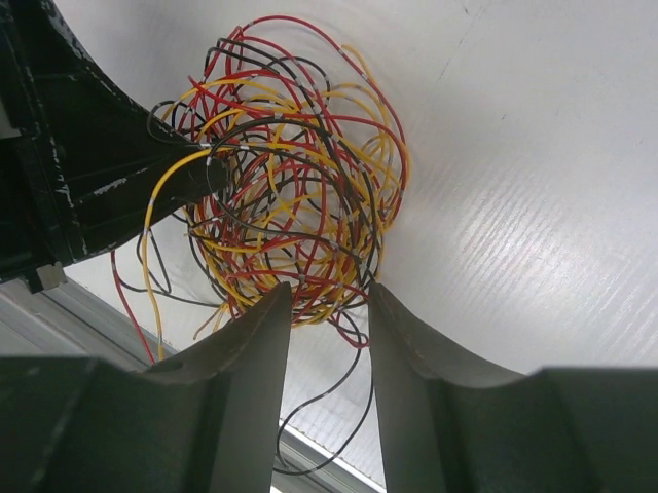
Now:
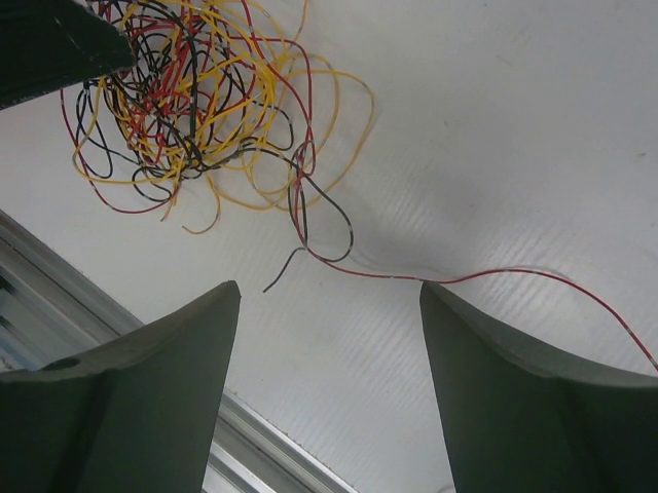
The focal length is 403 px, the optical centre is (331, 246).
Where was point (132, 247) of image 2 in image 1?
hidden
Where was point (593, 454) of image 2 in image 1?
on the gripper
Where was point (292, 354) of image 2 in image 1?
hidden
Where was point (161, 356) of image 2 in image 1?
on the gripper
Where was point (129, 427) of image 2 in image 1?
on the gripper
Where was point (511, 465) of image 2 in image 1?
on the gripper
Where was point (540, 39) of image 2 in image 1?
out of view
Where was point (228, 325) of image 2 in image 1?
on the gripper
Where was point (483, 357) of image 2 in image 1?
on the gripper
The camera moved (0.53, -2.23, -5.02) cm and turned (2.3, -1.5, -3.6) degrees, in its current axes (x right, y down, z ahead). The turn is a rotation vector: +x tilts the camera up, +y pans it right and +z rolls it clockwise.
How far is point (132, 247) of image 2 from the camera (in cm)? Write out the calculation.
In image 1: hidden, so can't triangulate
Depth ≈ 29.0 cm
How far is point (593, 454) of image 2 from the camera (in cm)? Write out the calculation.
In image 1: it moves with the camera, so can't triangulate
Depth ≈ 5.7 cm
